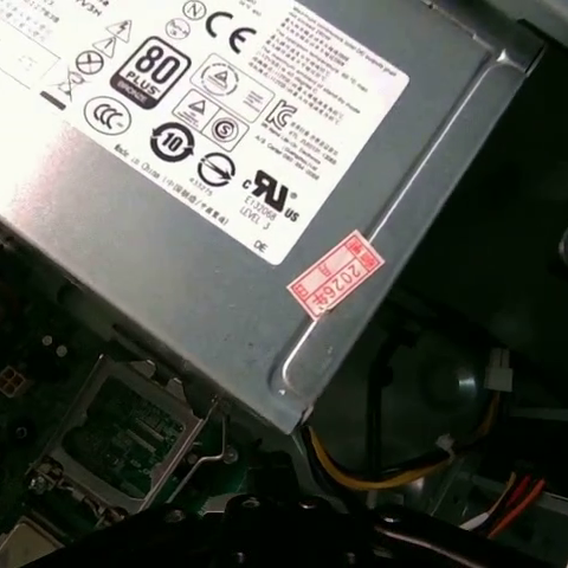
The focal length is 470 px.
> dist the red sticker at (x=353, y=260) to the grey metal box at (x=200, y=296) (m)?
0.024
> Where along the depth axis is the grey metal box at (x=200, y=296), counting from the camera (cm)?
6.9
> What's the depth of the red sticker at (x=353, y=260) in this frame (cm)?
7.3
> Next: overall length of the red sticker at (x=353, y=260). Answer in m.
0.015
